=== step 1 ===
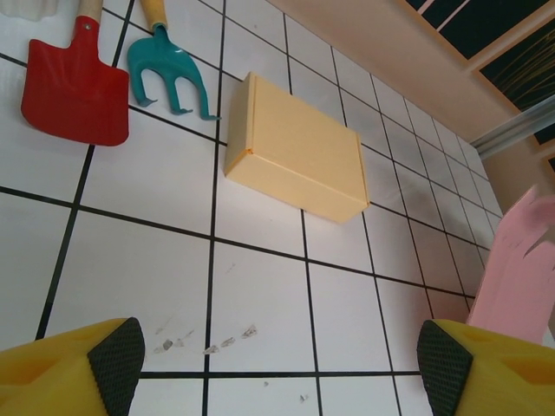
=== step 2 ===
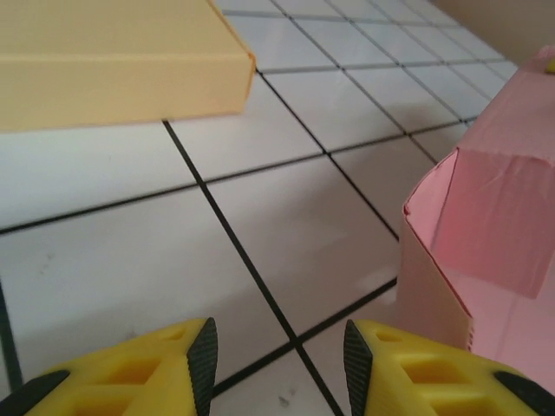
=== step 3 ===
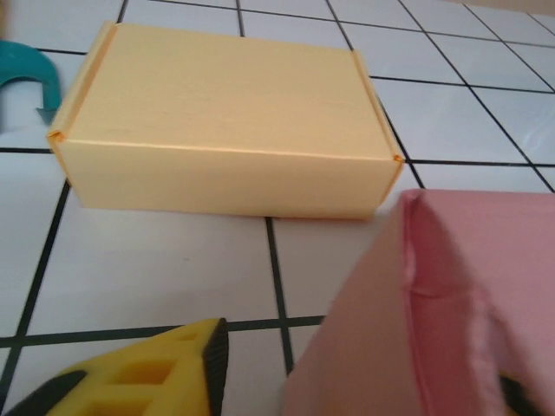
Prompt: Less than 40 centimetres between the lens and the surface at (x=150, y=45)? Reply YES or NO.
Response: YES.

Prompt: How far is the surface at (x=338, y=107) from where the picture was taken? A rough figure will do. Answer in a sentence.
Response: From the lens, the surface at (x=338, y=107) is about 17 centimetres away.

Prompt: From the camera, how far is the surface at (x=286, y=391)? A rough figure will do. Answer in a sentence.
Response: Along the camera's viewing axis, the surface at (x=286, y=391) is 12 centimetres out.

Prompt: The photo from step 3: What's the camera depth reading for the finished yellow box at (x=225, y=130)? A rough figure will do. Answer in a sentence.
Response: Looking through the camera, the finished yellow box at (x=225, y=130) is about 15 centimetres away.

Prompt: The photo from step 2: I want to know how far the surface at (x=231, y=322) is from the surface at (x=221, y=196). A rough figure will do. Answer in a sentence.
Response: As the crow flies, the surface at (x=231, y=322) to the surface at (x=221, y=196) is 7 centimetres.

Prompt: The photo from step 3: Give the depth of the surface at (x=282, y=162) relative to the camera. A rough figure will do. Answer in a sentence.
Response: The distance between the lens and the surface at (x=282, y=162) is 15 centimetres.

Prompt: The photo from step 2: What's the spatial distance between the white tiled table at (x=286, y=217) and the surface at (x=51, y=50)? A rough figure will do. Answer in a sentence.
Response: The 3D distance between the white tiled table at (x=286, y=217) and the surface at (x=51, y=50) comes to 15 centimetres.

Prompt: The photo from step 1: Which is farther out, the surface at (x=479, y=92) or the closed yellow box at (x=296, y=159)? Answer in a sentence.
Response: From the camera's viewpoint, the farther of the surface at (x=479, y=92) and the closed yellow box at (x=296, y=159) is the surface at (x=479, y=92).

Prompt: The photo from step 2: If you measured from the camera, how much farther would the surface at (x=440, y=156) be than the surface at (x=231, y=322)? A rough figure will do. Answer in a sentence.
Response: The extra depth of the surface at (x=440, y=156) over the surface at (x=231, y=322) is 15 centimetres.

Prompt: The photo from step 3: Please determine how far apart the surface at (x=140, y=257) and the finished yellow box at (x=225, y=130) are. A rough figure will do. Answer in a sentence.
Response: The segment joining the surface at (x=140, y=257) and the finished yellow box at (x=225, y=130) has a length of 7 centimetres.

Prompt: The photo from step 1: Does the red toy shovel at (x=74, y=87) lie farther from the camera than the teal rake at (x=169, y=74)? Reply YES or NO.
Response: NO.

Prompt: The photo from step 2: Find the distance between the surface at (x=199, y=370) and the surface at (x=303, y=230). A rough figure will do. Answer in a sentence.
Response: The direct distance between the surface at (x=199, y=370) and the surface at (x=303, y=230) works out to 13 centimetres.

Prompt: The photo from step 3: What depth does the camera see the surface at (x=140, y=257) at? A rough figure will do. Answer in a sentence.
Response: Looking through the camera, the surface at (x=140, y=257) is about 15 centimetres away.

